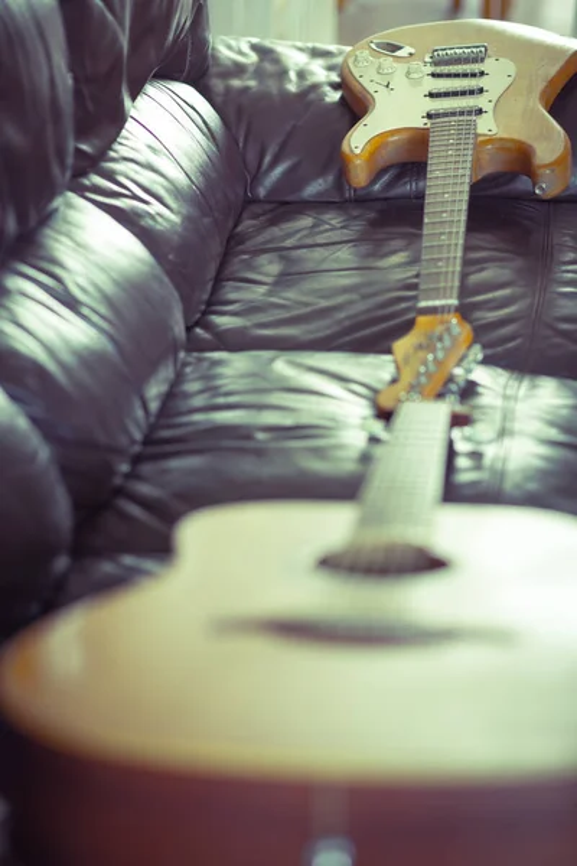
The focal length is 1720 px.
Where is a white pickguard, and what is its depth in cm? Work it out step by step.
Pixel: (414, 90)
Opposite edges: (374, 97), (509, 85)
Apparent span = √((509 − 374)² + (97 − 85)²) = 136 px
Actual span ≈ 20.6 cm
Depth = focal length × actual span / apparent span = 1720 × 20.6 / 136 = 260.5 cm
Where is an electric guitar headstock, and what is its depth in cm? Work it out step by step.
Pixel: (432, 364)
Opposite edges: (388, 416), (466, 322)
Apparent span = √((466 − 388)² + (416 − 322)²) = 122 px
Actual span ≈ 14.5 cm
Depth = focal length × actual span / apparent span = 1720 × 14.5 / 122 = 204.4 cm
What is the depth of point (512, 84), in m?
2.59
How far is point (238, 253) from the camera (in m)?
2.49
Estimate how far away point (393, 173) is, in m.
2.61
